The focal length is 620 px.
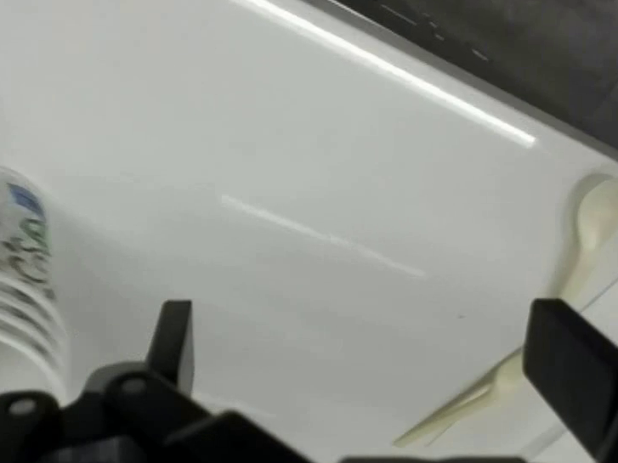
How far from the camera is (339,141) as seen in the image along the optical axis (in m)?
0.351

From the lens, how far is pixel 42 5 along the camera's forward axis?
10.93 inches

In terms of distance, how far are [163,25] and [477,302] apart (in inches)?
10.99

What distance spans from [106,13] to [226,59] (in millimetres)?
61

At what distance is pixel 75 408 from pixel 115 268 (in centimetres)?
27.0

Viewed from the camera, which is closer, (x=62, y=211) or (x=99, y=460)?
(x=99, y=460)

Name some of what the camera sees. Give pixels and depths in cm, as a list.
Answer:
- spoon [607,207]: 41.0 cm

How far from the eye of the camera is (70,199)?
13.33 inches

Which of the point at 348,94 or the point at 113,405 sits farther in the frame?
the point at 348,94

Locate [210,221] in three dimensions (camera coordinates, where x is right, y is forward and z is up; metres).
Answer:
(-0.059, 0.365, 0.006)

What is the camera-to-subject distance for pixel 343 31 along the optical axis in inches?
12.35

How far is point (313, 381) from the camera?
46.2cm

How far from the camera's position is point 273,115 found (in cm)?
33.4

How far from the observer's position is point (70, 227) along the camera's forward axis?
348mm

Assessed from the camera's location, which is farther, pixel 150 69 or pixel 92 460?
pixel 150 69

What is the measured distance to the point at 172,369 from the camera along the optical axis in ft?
0.401

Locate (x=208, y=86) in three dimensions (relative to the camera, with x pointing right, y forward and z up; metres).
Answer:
(-0.052, 0.318, 0.075)

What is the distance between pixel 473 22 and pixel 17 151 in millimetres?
1105
